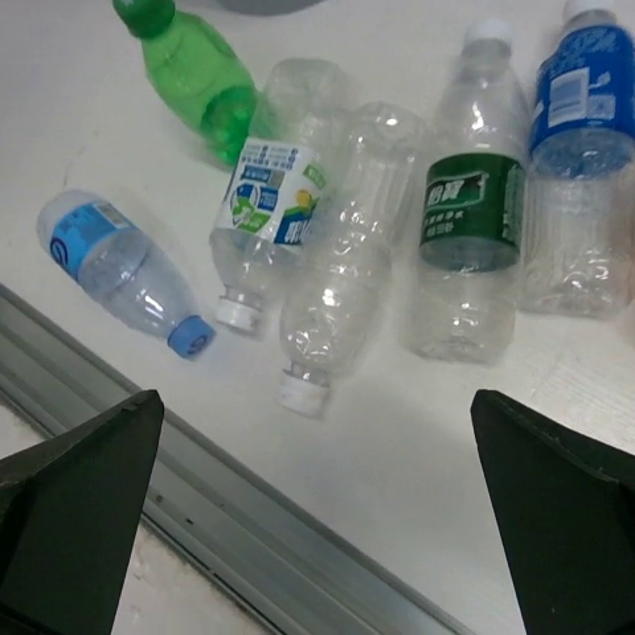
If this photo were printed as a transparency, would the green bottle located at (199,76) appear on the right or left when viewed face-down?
right
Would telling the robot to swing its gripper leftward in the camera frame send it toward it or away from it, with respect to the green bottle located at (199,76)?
toward it
